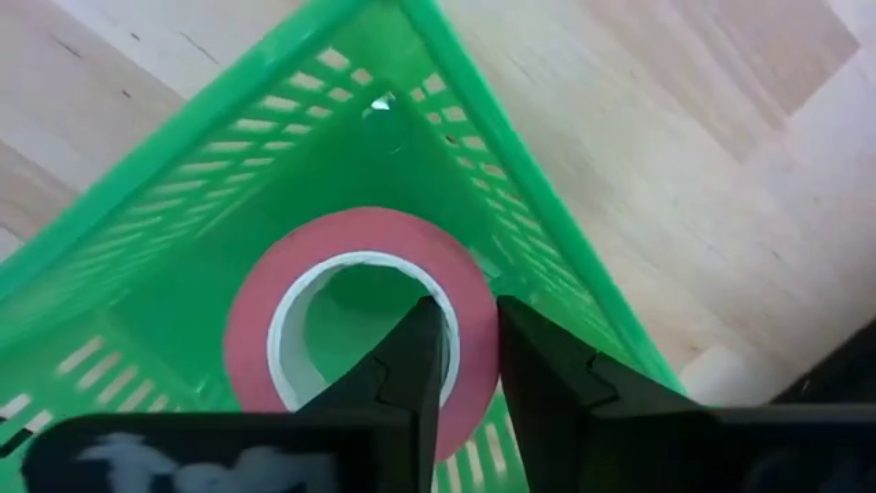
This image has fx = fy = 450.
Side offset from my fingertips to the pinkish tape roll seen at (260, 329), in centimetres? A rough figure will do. left by 5 centimetres
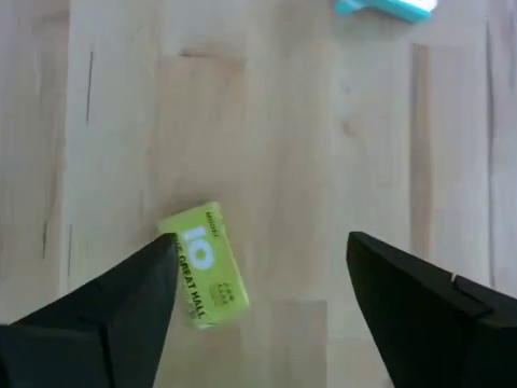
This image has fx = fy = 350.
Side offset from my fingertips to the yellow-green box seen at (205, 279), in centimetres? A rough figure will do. left by 3 centimetres
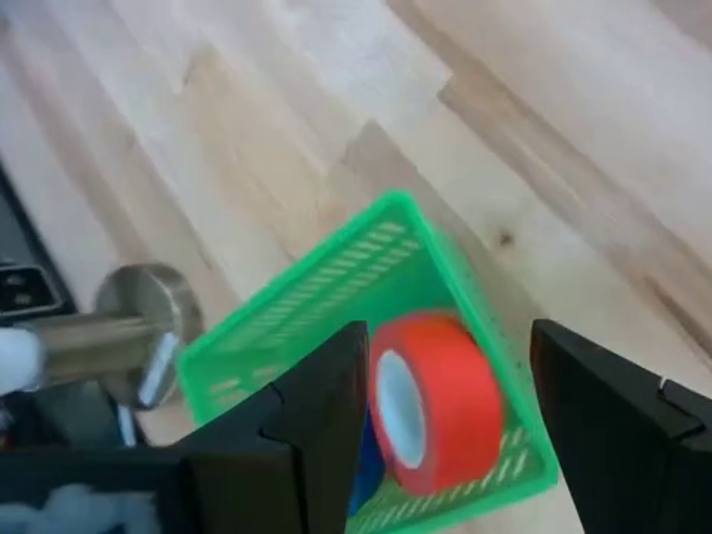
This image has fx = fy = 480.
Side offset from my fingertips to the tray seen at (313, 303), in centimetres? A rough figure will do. left by 6 centimetres
